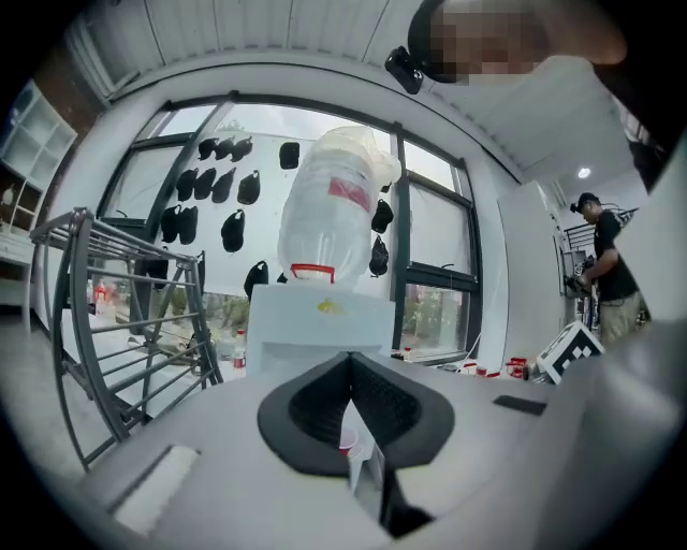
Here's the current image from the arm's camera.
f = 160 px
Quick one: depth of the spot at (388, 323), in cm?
About 33.7 cm
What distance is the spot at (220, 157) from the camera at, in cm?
About 85.5 cm
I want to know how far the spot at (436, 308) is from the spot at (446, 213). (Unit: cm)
About 85.6 cm
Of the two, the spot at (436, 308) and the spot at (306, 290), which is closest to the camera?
The spot at (306, 290)
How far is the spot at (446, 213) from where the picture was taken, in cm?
About 128.1 cm
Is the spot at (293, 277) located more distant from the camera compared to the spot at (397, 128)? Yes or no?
No
